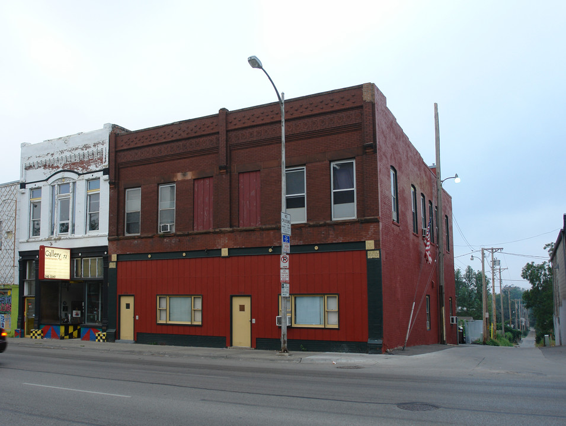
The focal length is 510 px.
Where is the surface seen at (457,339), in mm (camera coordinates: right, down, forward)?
(10689, 7762, 31234)

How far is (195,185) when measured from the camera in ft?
75.5

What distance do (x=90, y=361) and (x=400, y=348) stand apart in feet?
37.6

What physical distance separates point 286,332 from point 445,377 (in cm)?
681

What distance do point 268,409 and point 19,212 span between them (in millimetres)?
25371

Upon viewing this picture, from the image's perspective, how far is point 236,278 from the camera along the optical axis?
2127 cm

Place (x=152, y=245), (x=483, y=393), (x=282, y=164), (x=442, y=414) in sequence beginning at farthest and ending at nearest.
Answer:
1. (x=152, y=245)
2. (x=282, y=164)
3. (x=483, y=393)
4. (x=442, y=414)

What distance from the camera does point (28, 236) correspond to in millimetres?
28391

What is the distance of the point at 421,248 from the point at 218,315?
440 inches

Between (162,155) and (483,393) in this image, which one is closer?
(483,393)

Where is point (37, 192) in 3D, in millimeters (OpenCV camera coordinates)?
(-13794, -1149, 28625)

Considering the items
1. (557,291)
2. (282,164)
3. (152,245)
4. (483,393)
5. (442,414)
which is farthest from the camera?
(557,291)

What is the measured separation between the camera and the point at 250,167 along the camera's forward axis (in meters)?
21.6

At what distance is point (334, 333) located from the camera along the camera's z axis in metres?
18.8

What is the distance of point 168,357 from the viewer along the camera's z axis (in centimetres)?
1922

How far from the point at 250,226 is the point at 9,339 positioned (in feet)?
49.4

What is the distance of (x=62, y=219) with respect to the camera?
27.4 metres

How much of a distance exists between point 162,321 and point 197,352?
13.6ft

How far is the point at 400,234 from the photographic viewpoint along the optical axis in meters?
21.8

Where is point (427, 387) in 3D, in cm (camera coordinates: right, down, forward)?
(305, 370, 1075)

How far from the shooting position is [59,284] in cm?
2823

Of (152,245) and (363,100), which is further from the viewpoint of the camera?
(152,245)

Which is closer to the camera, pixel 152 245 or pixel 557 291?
pixel 152 245
